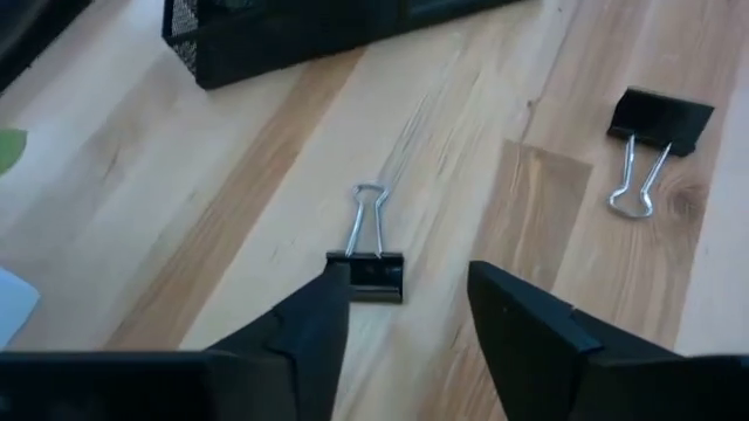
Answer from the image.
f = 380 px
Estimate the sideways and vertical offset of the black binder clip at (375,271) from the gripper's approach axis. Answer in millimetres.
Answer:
11mm to the left / 22mm down
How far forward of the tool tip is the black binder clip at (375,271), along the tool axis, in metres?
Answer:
0.045m
